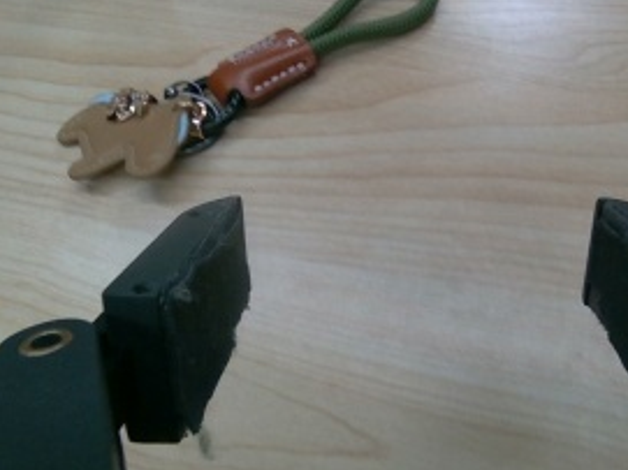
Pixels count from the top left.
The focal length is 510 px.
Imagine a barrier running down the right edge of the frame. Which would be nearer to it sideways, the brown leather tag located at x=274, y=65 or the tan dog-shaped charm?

The brown leather tag

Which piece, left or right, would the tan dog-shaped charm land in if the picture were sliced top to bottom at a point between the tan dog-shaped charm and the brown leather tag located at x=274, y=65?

Left

